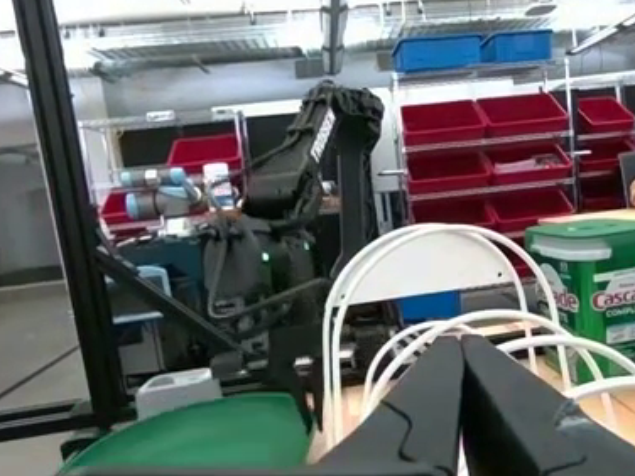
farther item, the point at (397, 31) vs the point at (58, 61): point at (397, 31)
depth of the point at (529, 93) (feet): 12.0
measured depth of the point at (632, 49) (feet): 15.5
